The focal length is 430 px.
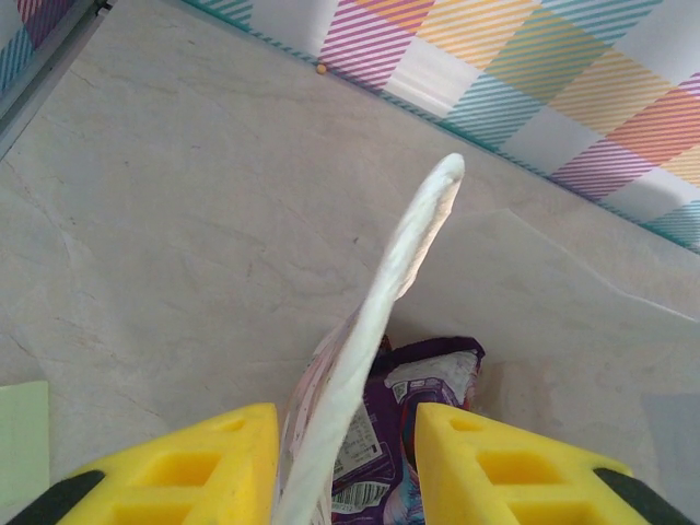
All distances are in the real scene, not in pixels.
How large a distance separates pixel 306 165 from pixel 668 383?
35.7cm

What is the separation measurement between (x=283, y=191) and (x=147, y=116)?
5.86 inches

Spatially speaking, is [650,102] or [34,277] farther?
[650,102]

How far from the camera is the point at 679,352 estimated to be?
200 mm

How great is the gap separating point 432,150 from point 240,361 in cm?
33.6

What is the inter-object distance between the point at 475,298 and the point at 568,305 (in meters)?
0.050

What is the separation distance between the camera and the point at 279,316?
39.2cm

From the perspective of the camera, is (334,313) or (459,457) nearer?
(459,457)

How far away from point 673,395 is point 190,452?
224mm

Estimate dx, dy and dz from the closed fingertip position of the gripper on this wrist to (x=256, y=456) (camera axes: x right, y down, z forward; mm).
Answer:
(-15, -3, -21)

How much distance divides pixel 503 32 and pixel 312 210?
0.881 ft

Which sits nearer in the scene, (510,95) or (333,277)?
(333,277)

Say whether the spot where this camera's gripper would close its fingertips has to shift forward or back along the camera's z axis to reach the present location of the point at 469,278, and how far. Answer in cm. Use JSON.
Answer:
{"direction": "forward", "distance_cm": 13.4}

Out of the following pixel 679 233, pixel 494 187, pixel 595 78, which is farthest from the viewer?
pixel 679 233

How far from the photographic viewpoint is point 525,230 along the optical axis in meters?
0.170

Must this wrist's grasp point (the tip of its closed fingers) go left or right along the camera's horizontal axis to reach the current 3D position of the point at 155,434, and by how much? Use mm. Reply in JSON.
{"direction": "left", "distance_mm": 145}

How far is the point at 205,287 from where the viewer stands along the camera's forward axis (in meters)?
0.377

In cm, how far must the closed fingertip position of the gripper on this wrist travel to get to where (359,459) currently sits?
17.4

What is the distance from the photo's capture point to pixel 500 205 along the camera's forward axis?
531mm

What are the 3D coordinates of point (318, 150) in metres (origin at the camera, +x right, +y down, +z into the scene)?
(-0.027, -0.123, 0.467)

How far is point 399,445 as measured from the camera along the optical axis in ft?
0.779

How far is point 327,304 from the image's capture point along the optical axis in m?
0.411

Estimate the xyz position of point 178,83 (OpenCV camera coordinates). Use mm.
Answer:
(-169, -184, 436)

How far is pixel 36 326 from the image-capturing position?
0.325 m

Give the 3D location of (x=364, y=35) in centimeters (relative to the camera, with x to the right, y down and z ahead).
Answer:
(2.3, -25.6, 47.8)

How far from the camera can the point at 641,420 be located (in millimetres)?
210

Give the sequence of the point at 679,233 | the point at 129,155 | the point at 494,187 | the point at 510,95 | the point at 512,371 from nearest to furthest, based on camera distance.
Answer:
the point at 512,371 → the point at 129,155 → the point at 510,95 → the point at 494,187 → the point at 679,233
